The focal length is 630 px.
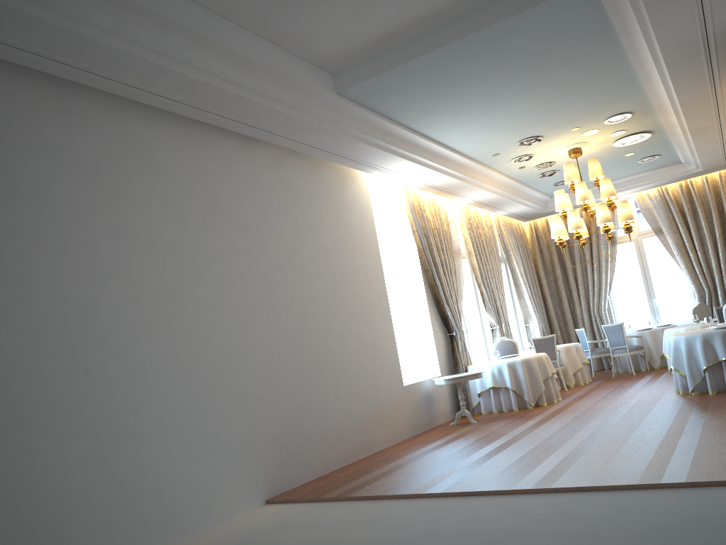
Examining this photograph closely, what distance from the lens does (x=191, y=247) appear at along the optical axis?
651 centimetres

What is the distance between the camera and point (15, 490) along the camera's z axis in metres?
4.53

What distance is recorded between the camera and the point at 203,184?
6871mm

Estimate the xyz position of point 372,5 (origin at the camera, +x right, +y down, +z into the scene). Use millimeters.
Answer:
(91, -2549, 6004)

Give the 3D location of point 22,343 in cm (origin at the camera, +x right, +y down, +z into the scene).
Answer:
(-260, 54, 480)

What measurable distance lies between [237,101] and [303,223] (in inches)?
88.9

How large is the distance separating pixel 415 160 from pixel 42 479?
264 inches

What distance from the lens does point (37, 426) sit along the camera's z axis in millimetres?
4758

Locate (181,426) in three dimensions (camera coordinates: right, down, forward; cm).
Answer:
(-170, 145, 590)

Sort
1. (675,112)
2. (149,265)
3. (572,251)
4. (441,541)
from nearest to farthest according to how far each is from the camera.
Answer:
(441,541) → (149,265) → (675,112) → (572,251)

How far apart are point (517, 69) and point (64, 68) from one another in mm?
4914

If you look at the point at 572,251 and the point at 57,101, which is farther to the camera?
the point at 572,251

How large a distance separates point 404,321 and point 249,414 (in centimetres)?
497

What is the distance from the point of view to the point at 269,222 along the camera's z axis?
7712 millimetres

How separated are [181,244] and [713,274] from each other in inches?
500

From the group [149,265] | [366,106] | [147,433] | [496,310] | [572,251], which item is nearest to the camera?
[147,433]

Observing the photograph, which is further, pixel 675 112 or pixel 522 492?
pixel 675 112

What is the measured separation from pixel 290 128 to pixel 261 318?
2239 millimetres

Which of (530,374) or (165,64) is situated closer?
(165,64)

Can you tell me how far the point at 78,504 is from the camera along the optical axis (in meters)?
4.90

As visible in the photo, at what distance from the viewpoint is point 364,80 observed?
23.2ft

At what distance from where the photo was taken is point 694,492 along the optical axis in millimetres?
4433

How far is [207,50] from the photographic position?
5719mm
